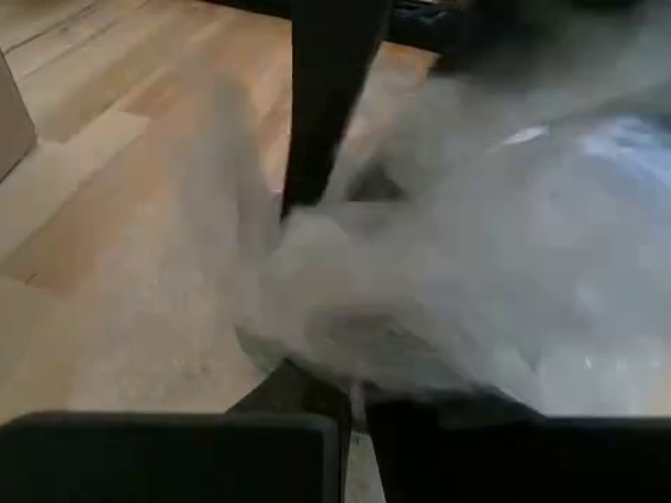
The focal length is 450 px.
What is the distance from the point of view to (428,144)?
0.340 feet

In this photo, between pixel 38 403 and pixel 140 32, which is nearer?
pixel 38 403

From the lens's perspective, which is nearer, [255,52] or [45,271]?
[45,271]

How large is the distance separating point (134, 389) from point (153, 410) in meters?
0.013

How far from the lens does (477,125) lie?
3.98 inches

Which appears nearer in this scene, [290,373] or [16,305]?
[290,373]

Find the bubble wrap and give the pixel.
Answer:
(513, 266)

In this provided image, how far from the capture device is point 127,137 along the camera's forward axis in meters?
0.299

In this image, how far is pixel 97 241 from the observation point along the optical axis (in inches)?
9.42

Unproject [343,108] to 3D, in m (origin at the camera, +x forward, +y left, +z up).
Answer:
(0.109, -0.002, 0.034)

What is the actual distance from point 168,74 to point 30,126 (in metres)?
0.116

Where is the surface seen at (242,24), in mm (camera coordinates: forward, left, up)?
(424, 89, 215)

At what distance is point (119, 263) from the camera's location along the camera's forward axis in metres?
0.232

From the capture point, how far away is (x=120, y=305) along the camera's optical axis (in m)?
0.216

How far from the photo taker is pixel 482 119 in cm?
10.1

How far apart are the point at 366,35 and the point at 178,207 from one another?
0.636ft

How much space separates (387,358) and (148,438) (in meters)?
0.050

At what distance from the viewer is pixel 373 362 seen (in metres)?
0.079
